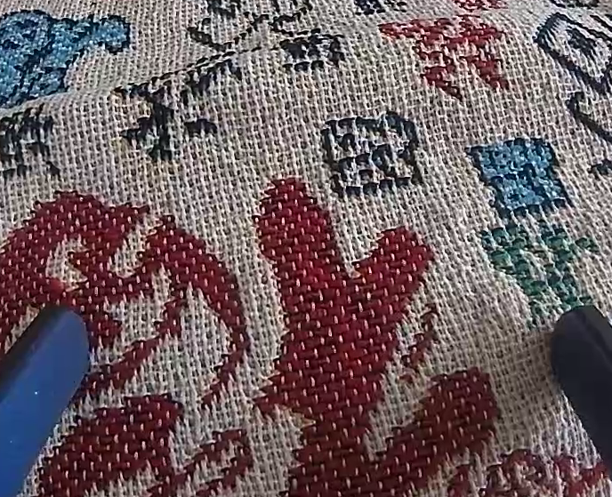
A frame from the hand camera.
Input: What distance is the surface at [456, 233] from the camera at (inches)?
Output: Roughly 4.8 inches from the viewpoint.
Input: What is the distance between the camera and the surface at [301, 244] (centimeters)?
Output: Roughly 12.1 centimeters from the viewpoint.
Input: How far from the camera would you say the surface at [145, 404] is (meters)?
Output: Maybe 0.106 meters.
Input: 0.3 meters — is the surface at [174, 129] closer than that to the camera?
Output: Yes
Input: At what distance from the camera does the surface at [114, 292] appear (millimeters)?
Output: 117 millimeters.
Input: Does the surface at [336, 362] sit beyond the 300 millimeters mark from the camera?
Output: No
